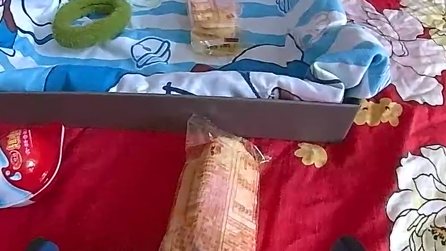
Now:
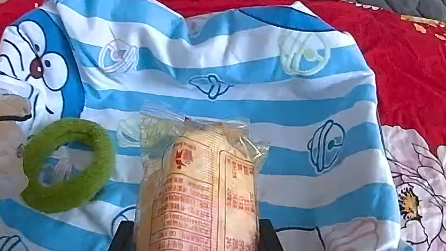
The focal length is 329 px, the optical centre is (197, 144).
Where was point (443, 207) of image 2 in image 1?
[392, 42]
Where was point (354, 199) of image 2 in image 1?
[310, 11]
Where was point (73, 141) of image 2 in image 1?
[94, 11]
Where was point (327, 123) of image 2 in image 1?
out of view
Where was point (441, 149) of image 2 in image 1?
[387, 11]
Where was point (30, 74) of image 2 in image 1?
out of view
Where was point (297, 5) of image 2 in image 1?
out of view
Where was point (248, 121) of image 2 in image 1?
out of view
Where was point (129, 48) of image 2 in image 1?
out of view
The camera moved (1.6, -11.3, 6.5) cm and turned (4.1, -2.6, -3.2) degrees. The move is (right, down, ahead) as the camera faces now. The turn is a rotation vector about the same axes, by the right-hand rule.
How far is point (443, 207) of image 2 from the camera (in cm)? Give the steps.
In image 1: (392, 42)
Lens distortion: too large to triangulate
Depth by eye ~ 19.0 cm
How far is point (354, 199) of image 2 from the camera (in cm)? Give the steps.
In image 1: (310, 11)
Lens distortion: too large to triangulate
Depth by eye ~ 16.7 cm
